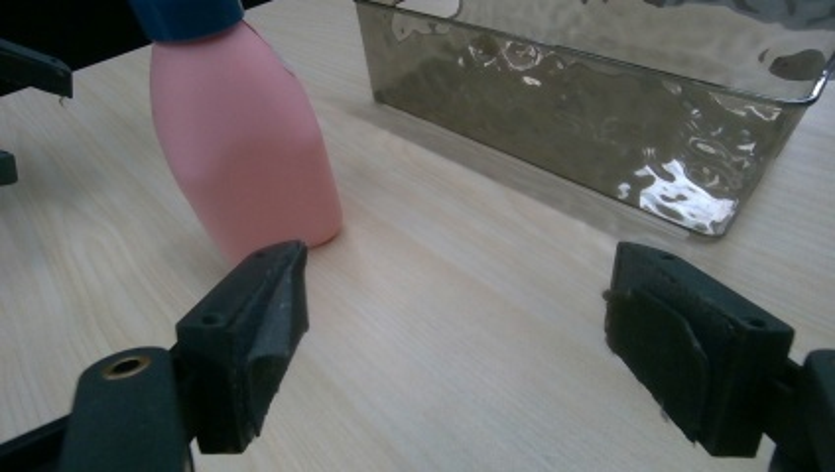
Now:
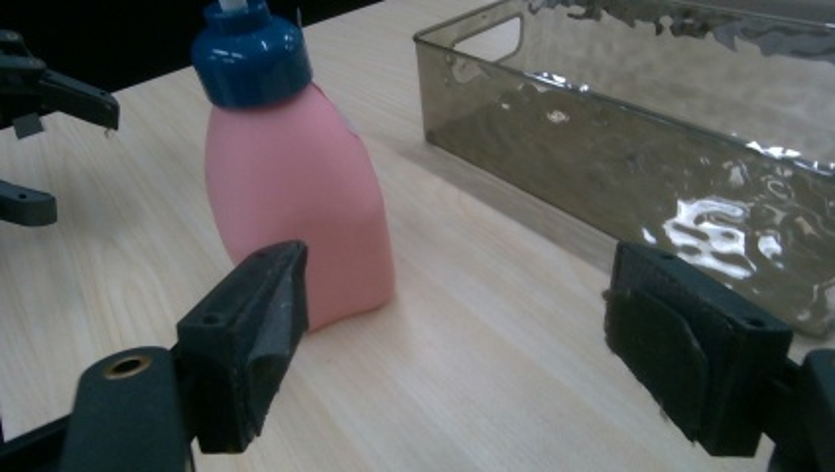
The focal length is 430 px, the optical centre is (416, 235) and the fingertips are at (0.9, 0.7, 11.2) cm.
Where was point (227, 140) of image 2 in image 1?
[169, 74]
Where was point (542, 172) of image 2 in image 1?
[479, 116]
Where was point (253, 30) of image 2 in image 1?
out of view
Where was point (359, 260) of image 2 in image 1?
[303, 191]
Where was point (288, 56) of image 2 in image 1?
out of view
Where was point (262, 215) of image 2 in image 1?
[207, 144]
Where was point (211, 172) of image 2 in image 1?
[157, 107]
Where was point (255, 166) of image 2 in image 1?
[195, 96]
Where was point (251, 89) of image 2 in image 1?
[185, 22]
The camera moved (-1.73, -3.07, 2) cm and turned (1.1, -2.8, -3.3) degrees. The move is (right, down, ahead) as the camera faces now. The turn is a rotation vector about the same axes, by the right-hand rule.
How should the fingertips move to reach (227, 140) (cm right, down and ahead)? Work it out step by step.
Same point in image 1: (169, 74)
Lens distortion: small
Corrected for the turn = (169, 74) rotated by (-1.1, 2.8, 3.3) degrees = (207, 74)
Disparity in y = 74 - 140 = -66 px
Pixels from centre = 74 - 235 = -161 px
Depth = (focal length * move down - pixels from centre * move ahead) / disparity = (430 * (-3.07) - (-161) * 2) / (-66) = (-1320.1 - (-322)) / (-66) = -998.1 / (-66) = 15.1 cm
Right of the camera = (x - centre x) * depth / focal length = (227 - 416) * 15.1 / 430 = -6.6 cm
Down from the camera = (y - centre y) * depth / focal length = (140 - 235) * 15.1 / 430 = -3.3 cm
From the fingertips = (right, down, depth) - fingertips = (-6.6, -3.3, 15.1) - (0.9, 0.7, 11.2) = (-7.5, -4.0, 3.9) cm
Between the fingers? no
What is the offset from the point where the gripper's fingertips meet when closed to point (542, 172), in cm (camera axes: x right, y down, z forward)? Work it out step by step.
Same point in image 1: (479, 116)
Lens distortion: small
Corrected for the turn = (479, 116) rotated by (-1.1, 2.8, 3.3) degrees = (507, 128)
Disparity in y = 128 - 172 = -44 px
Pixels from centre = 128 - 235 = -107 px
Depth = (focal length * move down - pixels from centre * move ahead) / disparity = (430 * (-3.07) - (-107) * 2) / (-44) = (-1320.1 - (-214)) / (-44) = -1106.1 / (-44) = 25.1 cm
Right of the camera = (x - centre x) * depth / focal length = (542 - 416) * 25.1 / 430 = 7.4 cm
Down from the camera = (y - centre y) * depth / focal length = (172 - 235) * 25.1 / 430 = -3.7 cm
From the fingertips = (right, down, depth) - fingertips = (7.4, -3.7, 25.1) - (0.9, 0.7, 11.2) = (6.5, -4.4, 13.9) cm
Between the fingers? no
